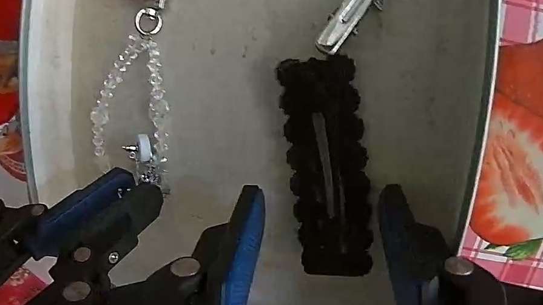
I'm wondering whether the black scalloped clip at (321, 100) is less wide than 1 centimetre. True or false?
False

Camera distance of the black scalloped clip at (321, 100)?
4.9 inches

